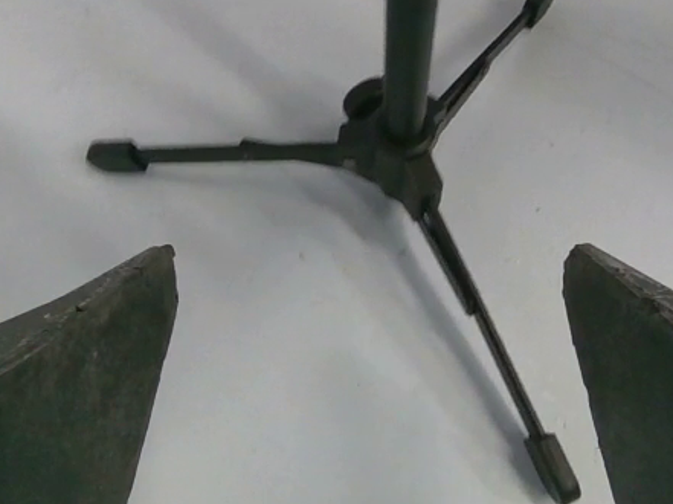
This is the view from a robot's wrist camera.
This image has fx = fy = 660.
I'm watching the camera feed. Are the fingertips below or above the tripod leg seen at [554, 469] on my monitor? Above
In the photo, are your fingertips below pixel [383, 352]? No
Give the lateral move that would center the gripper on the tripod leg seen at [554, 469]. Right: 2.3 in
